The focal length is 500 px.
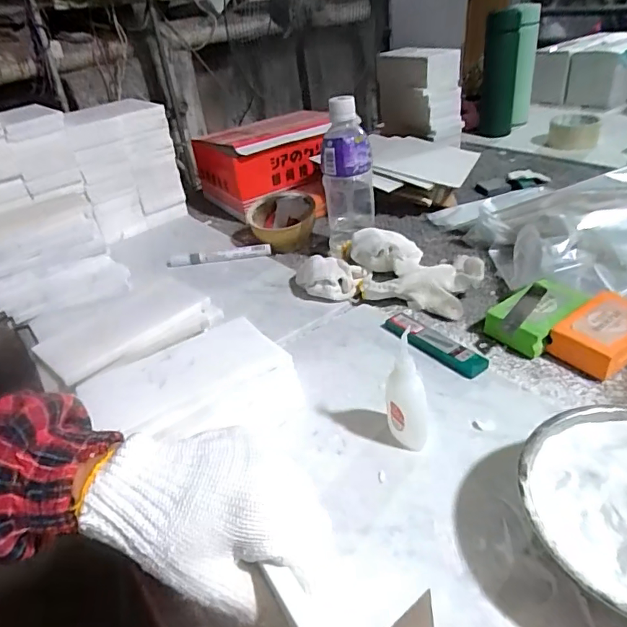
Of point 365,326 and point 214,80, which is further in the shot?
point 214,80

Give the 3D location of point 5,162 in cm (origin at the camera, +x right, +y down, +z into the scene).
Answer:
(-42.5, -20.8, 68.4)

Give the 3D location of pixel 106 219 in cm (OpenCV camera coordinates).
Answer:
(-33.2, -15.0, 79.4)

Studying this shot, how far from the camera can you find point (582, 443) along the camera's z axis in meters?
0.328

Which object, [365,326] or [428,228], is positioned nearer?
[365,326]

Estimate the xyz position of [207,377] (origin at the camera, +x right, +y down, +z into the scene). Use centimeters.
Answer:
(-8.3, 5.0, 38.7)

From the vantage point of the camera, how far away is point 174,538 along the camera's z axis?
243mm

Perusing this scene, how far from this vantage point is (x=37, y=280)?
2.046 feet

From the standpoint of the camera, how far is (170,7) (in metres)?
2.093

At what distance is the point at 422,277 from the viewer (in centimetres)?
55.4

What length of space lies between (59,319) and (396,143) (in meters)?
0.626

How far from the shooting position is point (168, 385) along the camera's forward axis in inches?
15.10

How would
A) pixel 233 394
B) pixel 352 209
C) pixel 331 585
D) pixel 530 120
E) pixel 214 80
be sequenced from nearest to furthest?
1. pixel 331 585
2. pixel 233 394
3. pixel 352 209
4. pixel 530 120
5. pixel 214 80

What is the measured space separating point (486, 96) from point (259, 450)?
0.875 meters

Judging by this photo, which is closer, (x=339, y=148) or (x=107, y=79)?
(x=339, y=148)

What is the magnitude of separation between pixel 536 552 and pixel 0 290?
0.626 m

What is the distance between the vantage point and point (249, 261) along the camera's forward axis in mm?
698

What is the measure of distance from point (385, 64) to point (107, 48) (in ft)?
5.588

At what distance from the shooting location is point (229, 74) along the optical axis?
2.491 meters

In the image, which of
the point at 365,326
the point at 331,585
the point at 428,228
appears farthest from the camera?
the point at 428,228

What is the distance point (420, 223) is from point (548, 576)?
0.532 m

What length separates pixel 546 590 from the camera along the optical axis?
0.295 m

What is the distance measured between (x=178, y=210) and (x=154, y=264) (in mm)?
163
